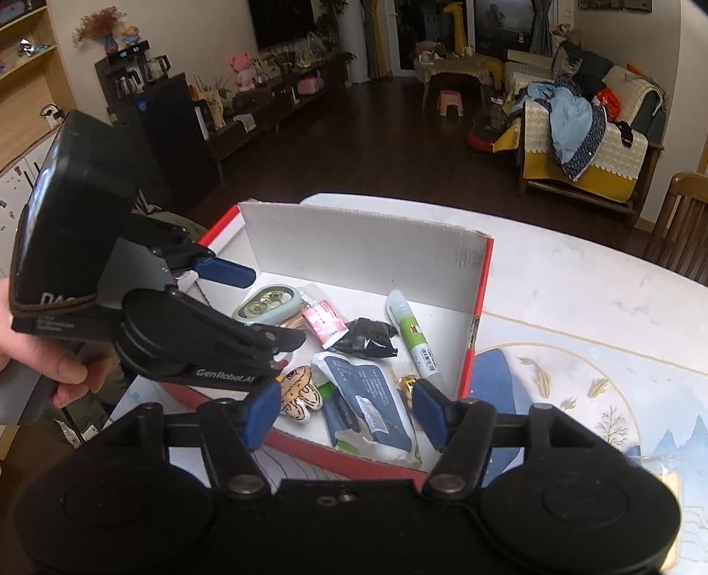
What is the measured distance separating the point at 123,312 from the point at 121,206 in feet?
0.167

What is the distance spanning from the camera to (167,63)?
1.625 meters

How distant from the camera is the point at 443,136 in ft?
7.885

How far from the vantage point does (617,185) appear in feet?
4.411

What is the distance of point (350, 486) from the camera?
55mm

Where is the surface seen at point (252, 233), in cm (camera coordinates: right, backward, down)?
(-12.0, -39.1, -6.6)

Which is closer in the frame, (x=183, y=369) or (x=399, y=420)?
(x=183, y=369)

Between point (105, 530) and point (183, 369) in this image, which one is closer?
point (105, 530)

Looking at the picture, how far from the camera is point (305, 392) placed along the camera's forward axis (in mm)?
279

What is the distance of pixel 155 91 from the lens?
1.515 metres

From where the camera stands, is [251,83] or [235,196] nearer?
[235,196]

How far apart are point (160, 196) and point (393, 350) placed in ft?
7.116

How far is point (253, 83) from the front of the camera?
2.617 m

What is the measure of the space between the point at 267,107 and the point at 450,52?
2331 mm

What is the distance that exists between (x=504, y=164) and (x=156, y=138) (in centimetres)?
219.3

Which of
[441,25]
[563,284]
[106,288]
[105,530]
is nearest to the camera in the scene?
[105,530]

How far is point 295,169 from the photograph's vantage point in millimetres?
2241

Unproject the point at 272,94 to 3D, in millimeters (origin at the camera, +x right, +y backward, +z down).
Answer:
(-704, -2592, -1708)

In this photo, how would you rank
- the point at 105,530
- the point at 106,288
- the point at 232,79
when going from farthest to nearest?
the point at 232,79 → the point at 106,288 → the point at 105,530

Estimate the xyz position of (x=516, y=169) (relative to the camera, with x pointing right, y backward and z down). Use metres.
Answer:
(1.048, -1.934, -0.772)

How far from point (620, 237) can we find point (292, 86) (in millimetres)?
3065

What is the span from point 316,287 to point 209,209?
75.04 inches

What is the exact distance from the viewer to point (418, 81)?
3721mm
